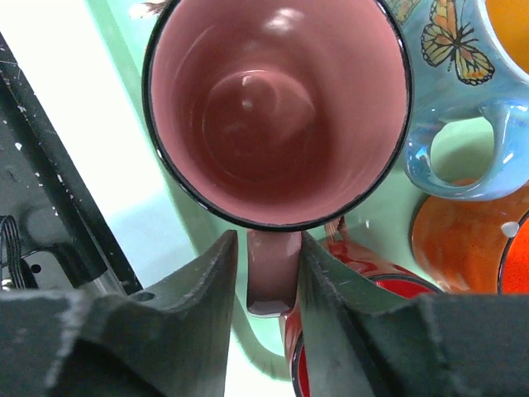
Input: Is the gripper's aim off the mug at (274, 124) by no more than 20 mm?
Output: no
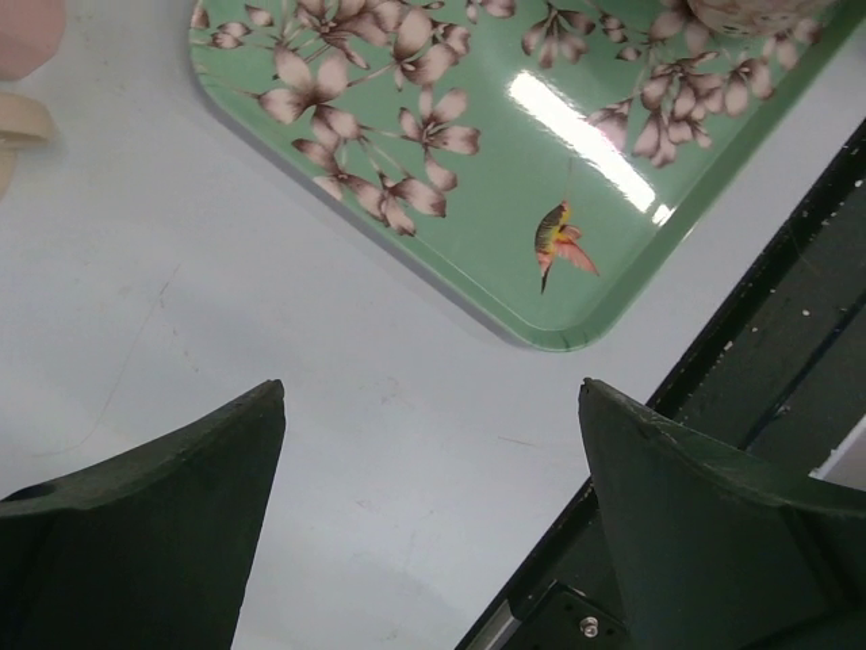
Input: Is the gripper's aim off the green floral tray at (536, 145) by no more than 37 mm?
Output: no
